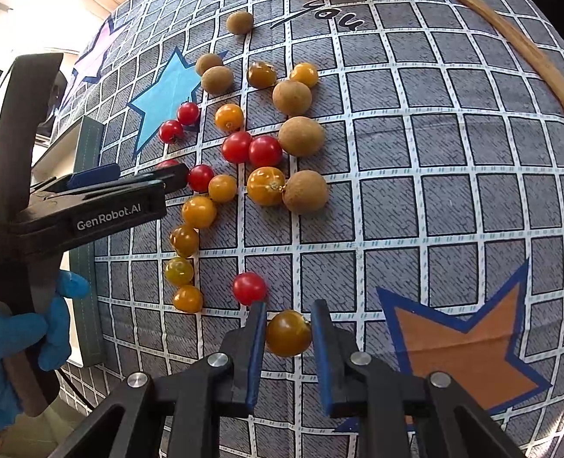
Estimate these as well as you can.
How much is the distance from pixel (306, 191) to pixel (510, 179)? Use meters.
0.139 meters.
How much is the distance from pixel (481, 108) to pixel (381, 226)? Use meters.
0.119 meters.
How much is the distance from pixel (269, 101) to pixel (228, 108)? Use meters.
0.032 meters.
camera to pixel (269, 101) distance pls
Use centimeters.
18.8 centimeters.
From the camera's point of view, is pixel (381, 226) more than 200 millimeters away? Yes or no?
No.
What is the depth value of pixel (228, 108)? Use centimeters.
18.0 centimeters.
